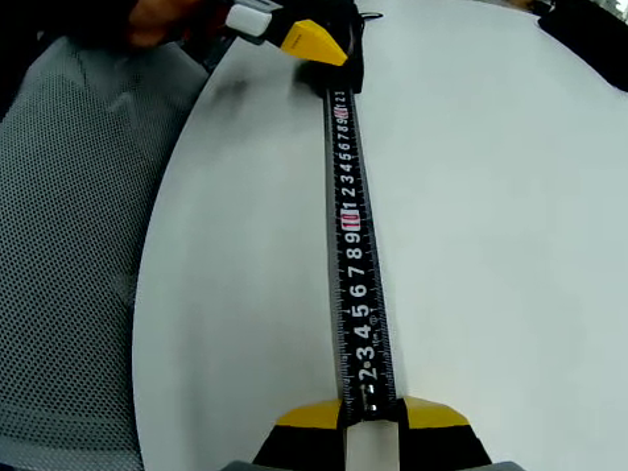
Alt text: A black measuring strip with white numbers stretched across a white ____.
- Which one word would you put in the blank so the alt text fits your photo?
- Table
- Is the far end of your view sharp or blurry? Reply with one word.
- Blurry
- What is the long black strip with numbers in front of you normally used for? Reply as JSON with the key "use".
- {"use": "measuring length"}
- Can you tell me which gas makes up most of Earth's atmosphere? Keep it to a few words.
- Nitrogen gas
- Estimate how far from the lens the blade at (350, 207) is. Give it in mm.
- 152 mm
